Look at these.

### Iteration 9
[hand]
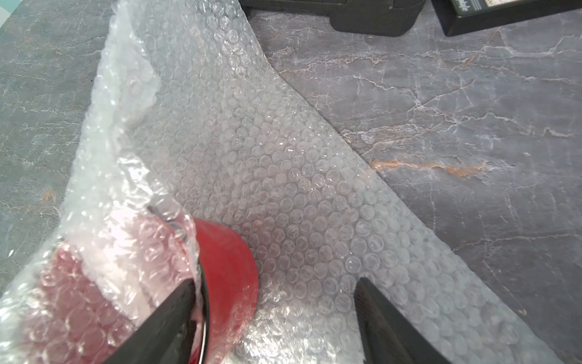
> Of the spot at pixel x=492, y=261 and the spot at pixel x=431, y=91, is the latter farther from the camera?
yep
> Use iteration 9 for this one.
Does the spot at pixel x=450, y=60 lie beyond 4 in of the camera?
yep
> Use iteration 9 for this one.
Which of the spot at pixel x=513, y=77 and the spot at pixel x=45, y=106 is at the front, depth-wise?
the spot at pixel x=513, y=77

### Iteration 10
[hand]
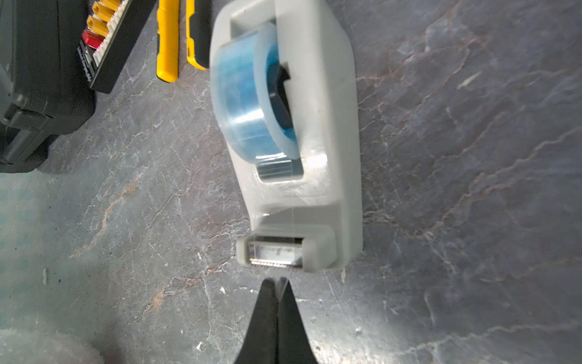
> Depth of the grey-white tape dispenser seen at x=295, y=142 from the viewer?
about 3.7 in
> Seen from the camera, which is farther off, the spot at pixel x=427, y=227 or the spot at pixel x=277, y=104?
the spot at pixel x=427, y=227

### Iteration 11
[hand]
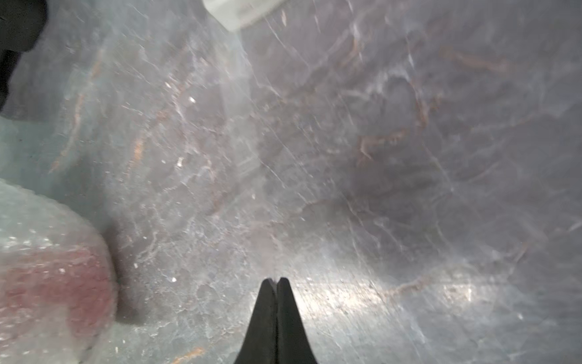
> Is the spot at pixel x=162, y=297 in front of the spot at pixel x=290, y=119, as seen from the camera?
nope
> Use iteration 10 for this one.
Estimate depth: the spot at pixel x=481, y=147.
about 4.0 in
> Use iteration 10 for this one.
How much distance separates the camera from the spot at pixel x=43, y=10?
about 8.9 in
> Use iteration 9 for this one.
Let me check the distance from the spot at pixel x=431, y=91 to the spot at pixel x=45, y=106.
about 17.8 in
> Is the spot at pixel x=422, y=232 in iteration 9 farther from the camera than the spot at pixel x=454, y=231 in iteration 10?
yep
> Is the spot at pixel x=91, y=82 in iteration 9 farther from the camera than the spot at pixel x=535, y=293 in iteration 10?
yep
